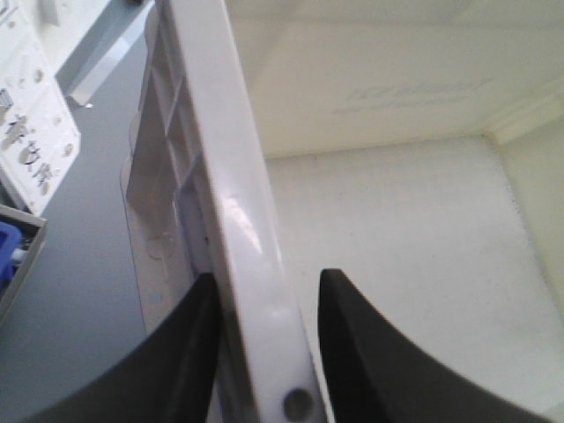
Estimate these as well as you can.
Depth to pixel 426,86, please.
About 0.308 m.
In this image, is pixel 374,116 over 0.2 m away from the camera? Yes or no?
Yes.
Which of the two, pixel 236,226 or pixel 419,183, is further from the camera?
Pixel 419,183.
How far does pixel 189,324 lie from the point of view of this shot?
About 0.088 m.
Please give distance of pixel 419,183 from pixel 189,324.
About 0.336 m.
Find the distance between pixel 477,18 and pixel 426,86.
About 0.060 m.
